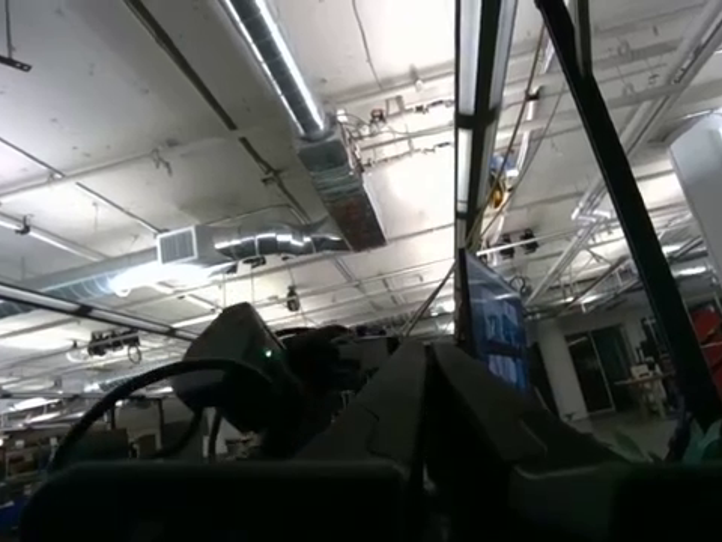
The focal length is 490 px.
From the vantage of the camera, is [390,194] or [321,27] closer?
[321,27]

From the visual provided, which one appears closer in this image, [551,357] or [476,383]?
[476,383]

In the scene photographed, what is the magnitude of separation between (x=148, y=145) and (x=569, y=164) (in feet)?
9.815

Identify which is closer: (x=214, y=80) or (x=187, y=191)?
(x=214, y=80)

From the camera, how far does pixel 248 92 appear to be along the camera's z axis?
2.682 metres

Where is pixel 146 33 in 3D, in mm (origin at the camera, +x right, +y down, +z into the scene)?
(-976, -1082, 2265)

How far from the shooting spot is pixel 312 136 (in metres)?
2.649

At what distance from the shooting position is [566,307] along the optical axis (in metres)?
4.846

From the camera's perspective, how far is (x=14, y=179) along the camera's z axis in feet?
9.693

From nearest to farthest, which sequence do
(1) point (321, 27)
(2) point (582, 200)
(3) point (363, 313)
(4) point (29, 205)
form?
(1) point (321, 27), (4) point (29, 205), (2) point (582, 200), (3) point (363, 313)

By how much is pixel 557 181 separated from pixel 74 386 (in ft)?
17.181

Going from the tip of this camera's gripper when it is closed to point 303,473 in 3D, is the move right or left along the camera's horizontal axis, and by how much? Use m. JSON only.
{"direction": "left", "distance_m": 0.019}

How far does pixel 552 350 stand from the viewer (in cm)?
473.3

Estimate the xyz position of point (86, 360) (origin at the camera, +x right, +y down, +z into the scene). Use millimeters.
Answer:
(-2886, 944, 5228)

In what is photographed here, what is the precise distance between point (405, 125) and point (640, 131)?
1643mm

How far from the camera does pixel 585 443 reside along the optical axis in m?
0.059

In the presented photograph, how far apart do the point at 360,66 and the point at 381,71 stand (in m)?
0.125

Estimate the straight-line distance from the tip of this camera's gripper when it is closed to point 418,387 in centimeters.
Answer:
3.0

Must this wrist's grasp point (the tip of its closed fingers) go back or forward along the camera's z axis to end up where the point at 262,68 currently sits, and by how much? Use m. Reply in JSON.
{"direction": "forward", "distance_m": 2.019}

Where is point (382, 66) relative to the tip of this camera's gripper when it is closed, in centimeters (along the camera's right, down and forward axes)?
(10.5, -111.7, 251.5)

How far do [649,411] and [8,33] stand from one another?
5.309 m

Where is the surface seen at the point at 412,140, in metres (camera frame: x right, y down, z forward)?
(0.346, -0.857, 3.207)

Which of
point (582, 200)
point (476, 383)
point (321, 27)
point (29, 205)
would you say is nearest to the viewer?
point (476, 383)

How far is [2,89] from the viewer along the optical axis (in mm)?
2399

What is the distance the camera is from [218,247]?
363.4 centimetres

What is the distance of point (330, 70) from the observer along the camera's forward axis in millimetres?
2572

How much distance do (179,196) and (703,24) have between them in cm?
332.7
